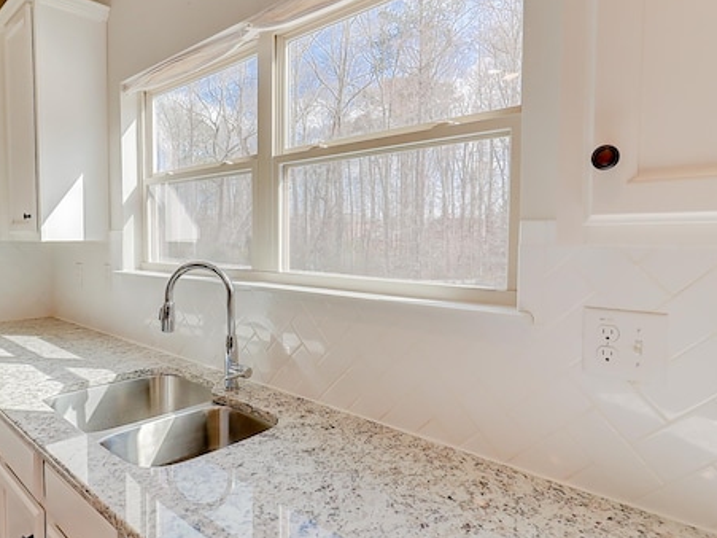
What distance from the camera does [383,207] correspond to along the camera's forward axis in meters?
1.35

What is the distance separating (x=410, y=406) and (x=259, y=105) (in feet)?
3.51

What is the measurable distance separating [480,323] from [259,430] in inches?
26.4

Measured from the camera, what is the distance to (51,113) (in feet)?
6.38

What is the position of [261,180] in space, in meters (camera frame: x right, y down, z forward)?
(-0.33, -0.30, 1.61)

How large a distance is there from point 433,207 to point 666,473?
2.32 ft

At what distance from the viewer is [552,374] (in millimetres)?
981

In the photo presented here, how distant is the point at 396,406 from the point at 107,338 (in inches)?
61.6

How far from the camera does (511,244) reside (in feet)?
3.67

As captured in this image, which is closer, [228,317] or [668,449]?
[668,449]

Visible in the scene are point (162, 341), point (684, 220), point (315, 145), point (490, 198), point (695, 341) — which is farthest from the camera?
point (162, 341)

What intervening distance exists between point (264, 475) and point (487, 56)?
1.04 meters

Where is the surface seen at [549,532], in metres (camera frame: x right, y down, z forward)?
(0.30, 0.42, 0.81)

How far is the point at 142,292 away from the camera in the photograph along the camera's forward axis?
1.98 m

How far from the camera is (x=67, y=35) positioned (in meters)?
1.99

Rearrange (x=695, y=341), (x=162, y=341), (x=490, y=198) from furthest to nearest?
(x=162, y=341)
(x=490, y=198)
(x=695, y=341)

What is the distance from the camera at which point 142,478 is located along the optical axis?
35.6 inches

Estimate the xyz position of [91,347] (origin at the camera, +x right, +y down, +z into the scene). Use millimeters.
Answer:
(-1134, 334, 1931)

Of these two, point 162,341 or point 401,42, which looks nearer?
point 401,42

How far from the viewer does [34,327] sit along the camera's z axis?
2.35 metres

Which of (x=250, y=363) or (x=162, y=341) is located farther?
(x=162, y=341)

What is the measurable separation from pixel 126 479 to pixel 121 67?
1847mm

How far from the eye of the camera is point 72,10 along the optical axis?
199 cm
